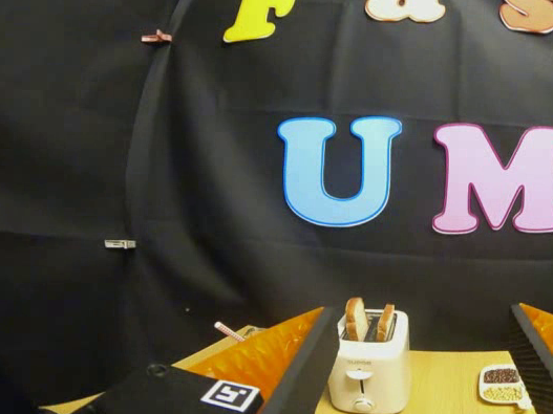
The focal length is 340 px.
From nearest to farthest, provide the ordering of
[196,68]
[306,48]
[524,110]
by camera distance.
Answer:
1. [524,110]
2. [306,48]
3. [196,68]

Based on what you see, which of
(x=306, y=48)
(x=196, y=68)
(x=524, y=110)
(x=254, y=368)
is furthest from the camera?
(x=196, y=68)

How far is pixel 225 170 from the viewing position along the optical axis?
88.2cm

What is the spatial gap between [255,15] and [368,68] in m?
0.431

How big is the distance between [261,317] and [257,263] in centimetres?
17.1

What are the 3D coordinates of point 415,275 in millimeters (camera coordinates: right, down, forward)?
(308, 187, 736)

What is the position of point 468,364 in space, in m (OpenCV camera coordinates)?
(0.355, 0.400, 0.574)

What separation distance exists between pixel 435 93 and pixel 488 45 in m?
0.225

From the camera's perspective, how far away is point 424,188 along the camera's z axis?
723 mm

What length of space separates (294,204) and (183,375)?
2.430ft

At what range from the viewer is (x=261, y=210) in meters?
0.852

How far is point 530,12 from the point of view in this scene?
0.610 metres

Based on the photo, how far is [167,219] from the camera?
959mm

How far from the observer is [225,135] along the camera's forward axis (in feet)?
2.922

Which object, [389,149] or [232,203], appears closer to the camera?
[389,149]

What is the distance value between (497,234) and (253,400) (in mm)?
779

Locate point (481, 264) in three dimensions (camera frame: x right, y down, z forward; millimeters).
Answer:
(457, 167, 683)

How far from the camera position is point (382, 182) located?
75.4cm

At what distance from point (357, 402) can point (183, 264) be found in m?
0.641

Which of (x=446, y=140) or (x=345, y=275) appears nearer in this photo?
(x=446, y=140)

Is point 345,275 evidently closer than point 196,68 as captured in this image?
Yes

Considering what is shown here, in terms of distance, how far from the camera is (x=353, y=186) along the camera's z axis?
778 mm

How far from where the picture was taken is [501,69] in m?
0.649
